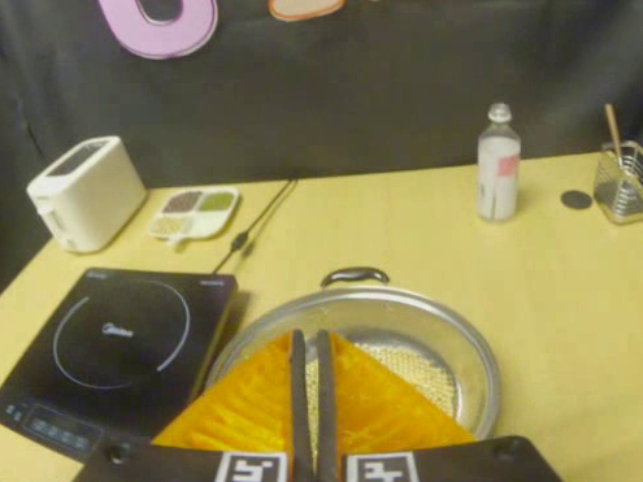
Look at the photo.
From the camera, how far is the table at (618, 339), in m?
The table at (618, 339) sits about 0.391 m away.
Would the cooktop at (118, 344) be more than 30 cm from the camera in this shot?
Yes.
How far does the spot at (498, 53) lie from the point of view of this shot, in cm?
Roughly 56.9 cm.
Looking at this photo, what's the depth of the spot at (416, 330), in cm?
Roughly 43.9 cm.
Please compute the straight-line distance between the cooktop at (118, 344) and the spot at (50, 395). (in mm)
approx 118 mm
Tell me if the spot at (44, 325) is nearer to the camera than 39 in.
Yes.
